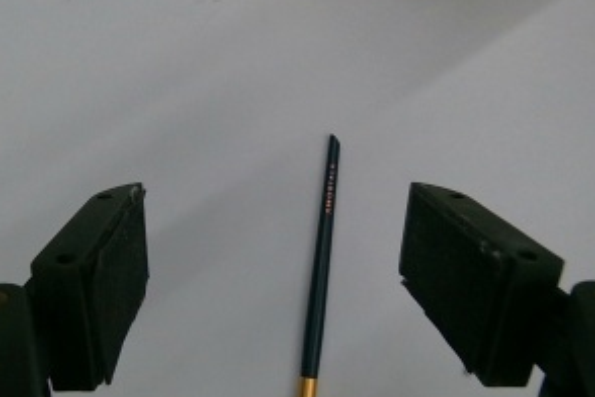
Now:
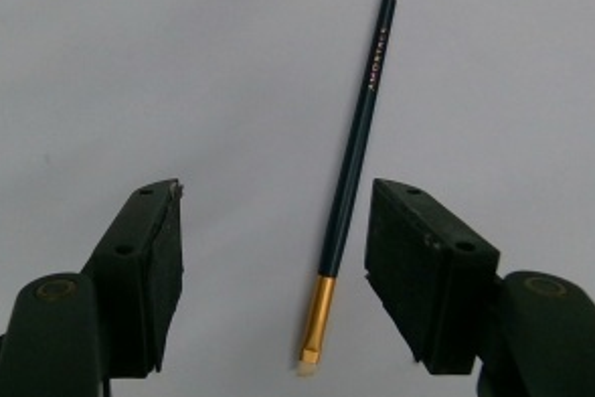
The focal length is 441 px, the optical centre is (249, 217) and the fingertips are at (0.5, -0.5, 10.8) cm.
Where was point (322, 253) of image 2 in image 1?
[302, 355]
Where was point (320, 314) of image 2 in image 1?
out of view
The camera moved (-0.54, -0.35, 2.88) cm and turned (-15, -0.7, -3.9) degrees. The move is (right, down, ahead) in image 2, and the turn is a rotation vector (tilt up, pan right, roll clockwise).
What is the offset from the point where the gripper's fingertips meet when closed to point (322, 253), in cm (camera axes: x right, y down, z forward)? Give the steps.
In image 1: (302, 355)
Lens distortion: small
Corrected for the turn = (302, 355) rotated by (15, 0.7, 3.9) degrees = (300, 239)
Shift in x = 300 - 322 = -22 px
Pixels from centre = 300 - 249 = 51 px
Depth = (focal length · move right - pixels from centre · move ahead) / shift = (441 · (-0.54) - 51 · 2.88) / (-22) = (-238.14 - 146.88) / (-22) = -385.02 / (-22) = 17.5 cm
Right of the camera = (x - centre x) · depth / focal length = (322 - 249) · 17.5 / 441 = 2.9 cm
Down from the camera = (y - centre y) · depth / focal length = (253 - 217) · 17.5 / 441 = 1.4 cm
Offset = (right, down, depth) - fingertips = (2.9, 1.4, 17.5) - (0.5, -0.5, 10.8) = (2.4, 1.9, 6.7) cm
If I closed now, would that point be between the fingertips? no
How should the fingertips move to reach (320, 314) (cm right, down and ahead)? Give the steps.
In image 1: out of view, so can't triangulate
Depth ≈ 17.0 cm
Right of the camera = (x - centre x) · depth / focal length = (320 - 249) · 17.0 / 441 = 2.7 cm
Down from the camera = (y - centre y) · depth / focal length = (314 - 217) · 17.0 / 441 = 3.7 cm
Offset = (right, down, depth) - fingertips = (2.7, 3.7, 17.0) - (0.5, -0.5, 10.8) = (2.2, 4.2, 6.2) cm
If I closed now, would that point be between the fingertips? no
